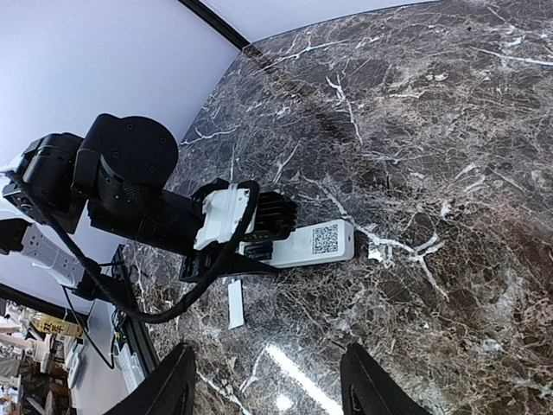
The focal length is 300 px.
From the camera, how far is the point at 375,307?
0.23 metres

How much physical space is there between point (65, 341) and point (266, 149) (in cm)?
107.9

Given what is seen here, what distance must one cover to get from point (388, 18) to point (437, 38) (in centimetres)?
12.3

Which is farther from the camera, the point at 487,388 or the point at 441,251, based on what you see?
the point at 441,251

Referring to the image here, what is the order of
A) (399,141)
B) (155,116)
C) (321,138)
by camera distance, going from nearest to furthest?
1. (399,141)
2. (321,138)
3. (155,116)

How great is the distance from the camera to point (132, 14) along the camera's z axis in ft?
2.10

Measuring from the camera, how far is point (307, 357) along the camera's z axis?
0.26m

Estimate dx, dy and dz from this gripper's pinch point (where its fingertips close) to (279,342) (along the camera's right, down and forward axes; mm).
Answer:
(11, 89, 194)

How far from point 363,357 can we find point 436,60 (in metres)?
0.35

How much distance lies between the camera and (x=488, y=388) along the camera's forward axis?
0.14 metres

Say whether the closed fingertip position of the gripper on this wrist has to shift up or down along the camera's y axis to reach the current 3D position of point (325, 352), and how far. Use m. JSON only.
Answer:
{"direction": "down", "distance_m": 0.081}

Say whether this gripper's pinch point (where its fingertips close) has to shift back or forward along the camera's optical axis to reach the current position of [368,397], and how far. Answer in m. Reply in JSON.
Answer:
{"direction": "back", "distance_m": 0.026}

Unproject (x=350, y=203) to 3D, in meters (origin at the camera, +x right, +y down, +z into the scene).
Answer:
(0.086, -0.005, 0.303)

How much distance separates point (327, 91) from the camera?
1.356 feet

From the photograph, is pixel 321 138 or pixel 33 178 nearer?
pixel 33 178

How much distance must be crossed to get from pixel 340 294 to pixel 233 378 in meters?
0.17

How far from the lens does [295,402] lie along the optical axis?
0.24 metres

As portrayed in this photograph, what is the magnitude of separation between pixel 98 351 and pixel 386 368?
72.1 cm

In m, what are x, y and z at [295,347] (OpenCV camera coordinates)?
(0.027, 0.138, 0.272)

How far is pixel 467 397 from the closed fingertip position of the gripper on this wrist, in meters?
0.17

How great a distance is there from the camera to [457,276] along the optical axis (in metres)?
0.20

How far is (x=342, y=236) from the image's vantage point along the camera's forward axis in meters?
0.27

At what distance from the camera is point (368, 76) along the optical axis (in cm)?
36.4

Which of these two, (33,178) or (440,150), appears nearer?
(33,178)

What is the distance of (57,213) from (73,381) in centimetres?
82.2

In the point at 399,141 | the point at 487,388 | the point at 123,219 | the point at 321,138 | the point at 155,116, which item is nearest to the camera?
the point at 487,388

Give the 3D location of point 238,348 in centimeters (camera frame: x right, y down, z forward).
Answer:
(-3.6, 16.6, 32.3)
